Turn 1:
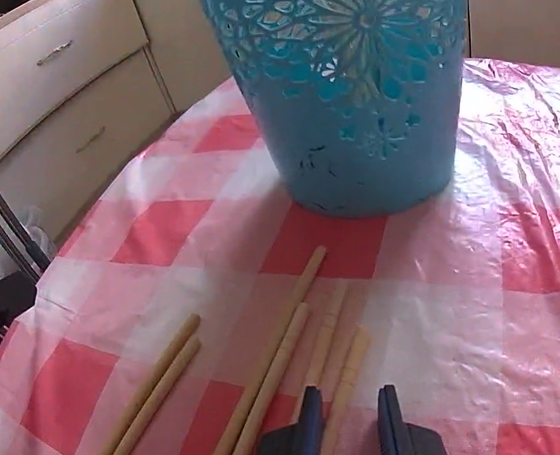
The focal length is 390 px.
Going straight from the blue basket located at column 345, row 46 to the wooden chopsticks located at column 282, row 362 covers 0.120 m.
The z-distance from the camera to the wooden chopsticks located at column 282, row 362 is 0.140 m.
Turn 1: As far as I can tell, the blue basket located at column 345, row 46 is 0.131 m from the camera.
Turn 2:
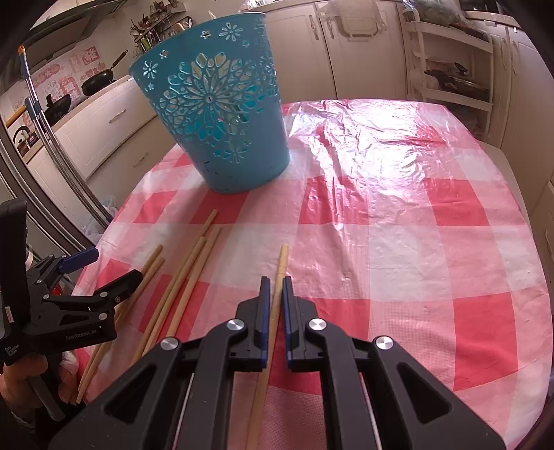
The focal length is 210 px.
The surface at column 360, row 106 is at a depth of 0.275 m.
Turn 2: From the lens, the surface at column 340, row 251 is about 0.137 m away.
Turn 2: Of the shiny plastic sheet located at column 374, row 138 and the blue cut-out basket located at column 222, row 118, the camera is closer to the blue cut-out basket.
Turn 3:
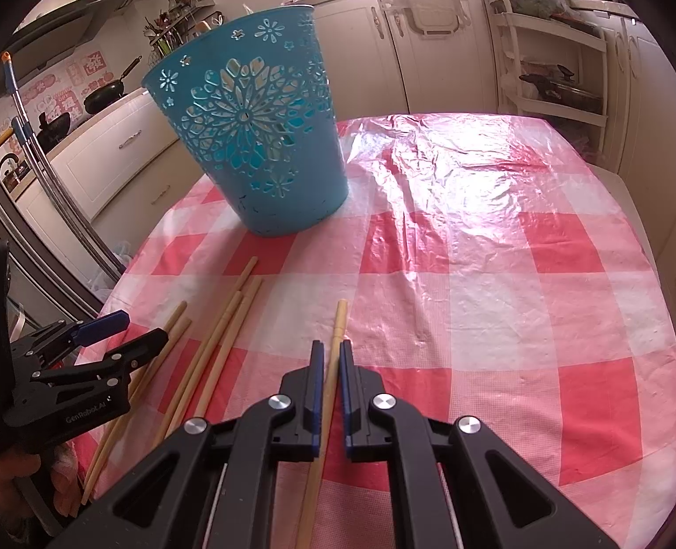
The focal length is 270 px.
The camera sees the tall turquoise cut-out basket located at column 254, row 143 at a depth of 0.147 m.
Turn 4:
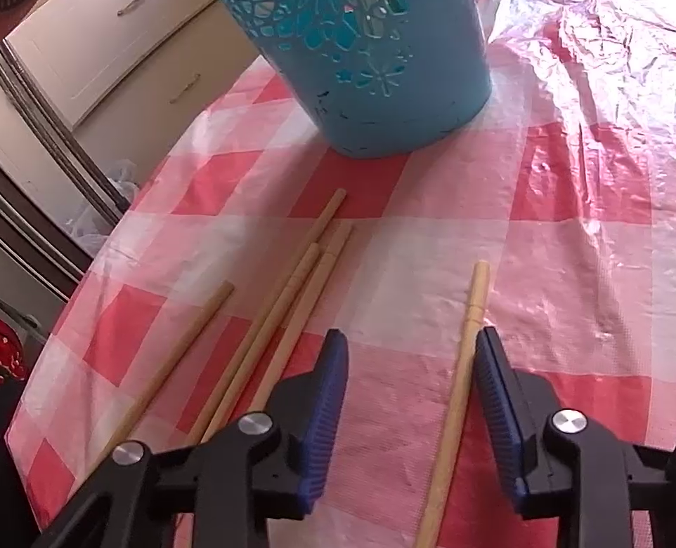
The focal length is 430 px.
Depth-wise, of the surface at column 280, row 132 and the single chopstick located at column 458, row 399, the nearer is the single chopstick located at column 458, row 399.
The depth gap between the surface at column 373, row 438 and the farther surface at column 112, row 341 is 0.099 m.
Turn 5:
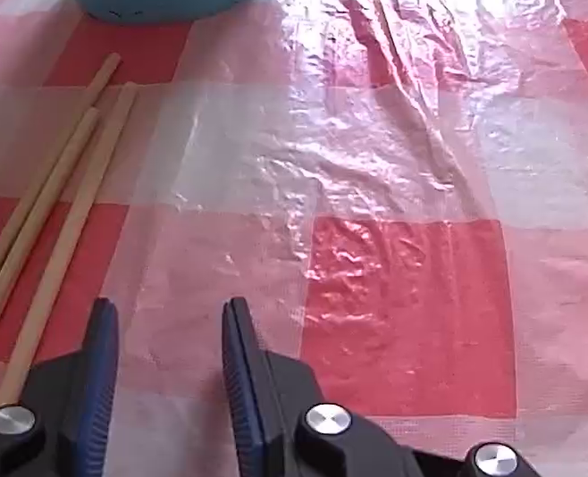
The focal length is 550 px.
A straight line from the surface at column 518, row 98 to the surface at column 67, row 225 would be 0.161 m long.
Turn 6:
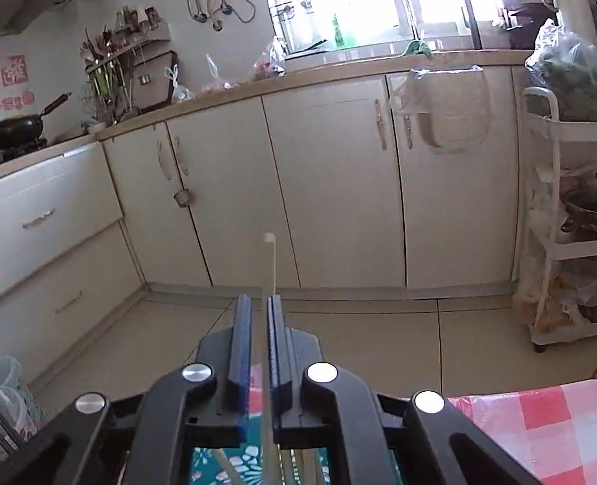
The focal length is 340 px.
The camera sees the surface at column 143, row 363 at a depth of 1.058 m.
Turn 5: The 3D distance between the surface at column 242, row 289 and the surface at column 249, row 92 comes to 0.079 m.
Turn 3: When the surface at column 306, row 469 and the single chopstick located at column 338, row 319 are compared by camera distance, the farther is the single chopstick located at column 338, row 319.
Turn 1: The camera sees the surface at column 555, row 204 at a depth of 0.162 m.
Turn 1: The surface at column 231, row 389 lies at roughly 0.142 m from the camera.
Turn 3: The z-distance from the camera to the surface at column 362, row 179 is 0.231 m.
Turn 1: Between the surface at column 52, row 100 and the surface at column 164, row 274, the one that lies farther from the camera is the surface at column 52, row 100.
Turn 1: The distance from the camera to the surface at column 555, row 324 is 0.117 m.
